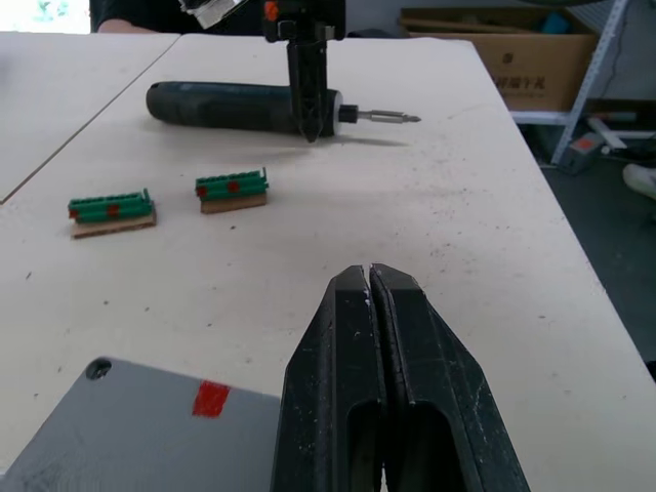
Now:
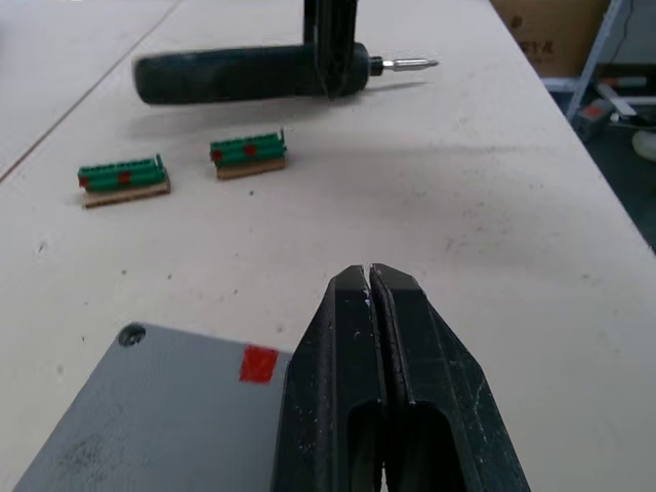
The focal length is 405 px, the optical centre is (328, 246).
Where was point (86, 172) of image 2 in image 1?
[76, 205]
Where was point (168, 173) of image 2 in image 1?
[155, 207]
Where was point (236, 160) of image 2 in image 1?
[220, 196]
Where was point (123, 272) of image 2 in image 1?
[105, 302]
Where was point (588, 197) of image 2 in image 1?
[551, 239]
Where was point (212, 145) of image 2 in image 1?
[198, 181]
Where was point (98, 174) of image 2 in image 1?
[88, 207]
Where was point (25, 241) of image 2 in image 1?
[13, 270]
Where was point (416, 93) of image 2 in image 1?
[396, 134]
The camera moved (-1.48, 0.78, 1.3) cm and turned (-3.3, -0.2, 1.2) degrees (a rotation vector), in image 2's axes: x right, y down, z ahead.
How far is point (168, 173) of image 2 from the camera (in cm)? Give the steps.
In image 1: (155, 207)
Lens distortion: small
Corrected for the turn = (155, 207) rotated by (3.3, 0.2, -1.2) degrees = (154, 187)
Shift in x = 154 - 168 = -14 px
Pixels from centre = 154 - 328 = -174 px
Depth = (focal length × move right - pixels from centre × move ahead) / shift = (405 × (-1.48) - (-174) × 1.3) / (-14) = (-599.4 - (-226.2)) / (-14) = -373.2 / (-14) = 26.7 cm
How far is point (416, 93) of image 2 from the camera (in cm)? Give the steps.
In image 1: (396, 134)
Lens distortion: small
Corrected for the turn = (396, 134) rotated by (3.3, 0.2, -1.2) degrees = (396, 107)
Shift in x = 396 - 416 = -20 px
Pixels from centre = 396 - 328 = 68 px
Depth = (focal length × move right - pixels from centre × move ahead) / shift = (405 × (-1.48) - 68 × 1.3) / (-20) = (-599.4 - 88.4) / (-20) = -687.8 / (-20) = 34.4 cm
